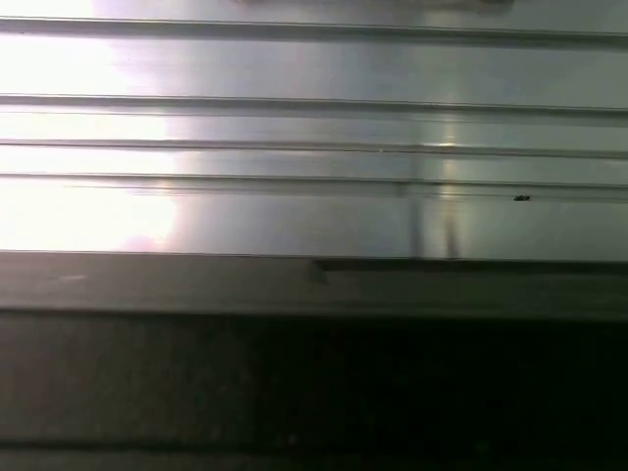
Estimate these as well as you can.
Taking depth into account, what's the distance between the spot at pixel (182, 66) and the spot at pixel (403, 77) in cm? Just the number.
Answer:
11.5
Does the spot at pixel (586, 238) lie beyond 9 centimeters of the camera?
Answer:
Yes
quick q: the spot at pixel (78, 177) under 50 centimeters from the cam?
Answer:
Yes
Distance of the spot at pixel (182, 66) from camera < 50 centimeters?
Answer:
Yes
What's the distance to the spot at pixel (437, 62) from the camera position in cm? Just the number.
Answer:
20.2
